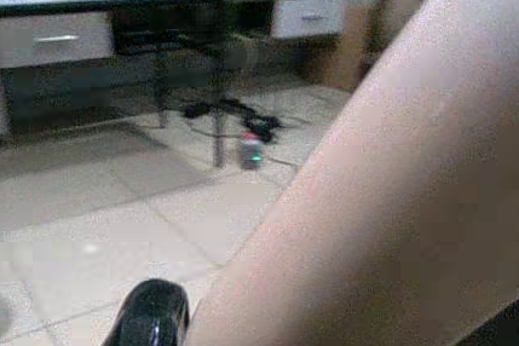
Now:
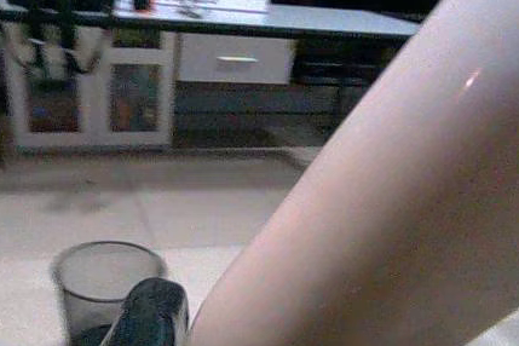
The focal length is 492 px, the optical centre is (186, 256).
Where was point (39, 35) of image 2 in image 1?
out of view
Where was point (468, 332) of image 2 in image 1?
on the gripper
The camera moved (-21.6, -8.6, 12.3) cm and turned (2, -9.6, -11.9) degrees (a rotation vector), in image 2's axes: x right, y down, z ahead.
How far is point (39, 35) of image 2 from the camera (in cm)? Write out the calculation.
In image 1: out of view, so can't triangulate
Depth by eye ~ 117.0 cm
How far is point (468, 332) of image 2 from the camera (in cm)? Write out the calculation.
In image 1: it moves with the camera, so can't triangulate
Depth by eye ~ 6.9 cm
